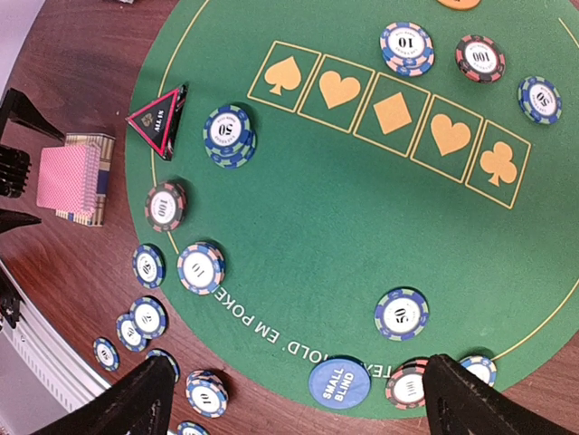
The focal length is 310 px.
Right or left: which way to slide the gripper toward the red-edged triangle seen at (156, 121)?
Left.
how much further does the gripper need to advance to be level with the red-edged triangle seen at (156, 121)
Approx. 19.1cm.
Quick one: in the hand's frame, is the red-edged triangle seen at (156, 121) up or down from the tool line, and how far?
Up by 6.5cm.
